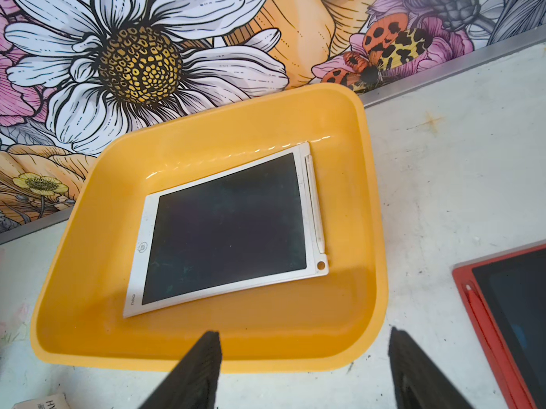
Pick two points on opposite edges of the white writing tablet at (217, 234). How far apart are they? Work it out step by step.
Real size: about 15.3 cm
Endpoints: (205, 177), (229, 292)
Apparent size = sqrt((229 - 205)^2 + (292 - 177)^2) = 117 px
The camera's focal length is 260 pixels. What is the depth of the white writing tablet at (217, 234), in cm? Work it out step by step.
Distance from the camera = focal length * real size / apparent size = 260 * 15.3 / 117 = 34.0 cm
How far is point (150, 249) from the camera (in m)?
0.349
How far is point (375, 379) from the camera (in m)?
0.228
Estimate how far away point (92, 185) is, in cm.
33.5
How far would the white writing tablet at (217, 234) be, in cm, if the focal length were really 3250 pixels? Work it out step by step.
Distance from the camera = focal length * real size / apparent size = 3250 * 15.3 / 117 = 425.0 cm
